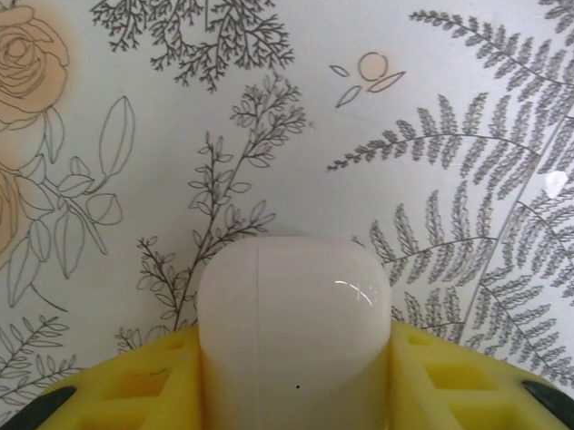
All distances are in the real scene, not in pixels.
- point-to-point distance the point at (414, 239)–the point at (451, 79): 4 cm.
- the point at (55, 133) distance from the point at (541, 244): 13 cm.
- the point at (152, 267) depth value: 10 cm.
